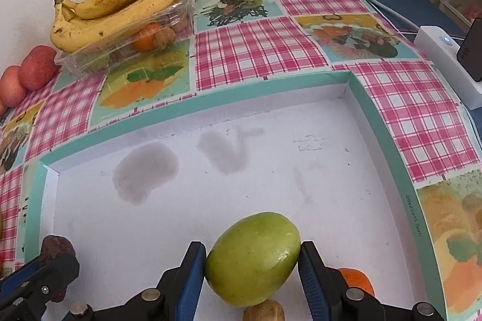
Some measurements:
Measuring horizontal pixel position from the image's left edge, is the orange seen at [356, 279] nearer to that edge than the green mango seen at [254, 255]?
no
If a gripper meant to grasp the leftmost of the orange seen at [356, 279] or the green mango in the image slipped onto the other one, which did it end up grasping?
the orange
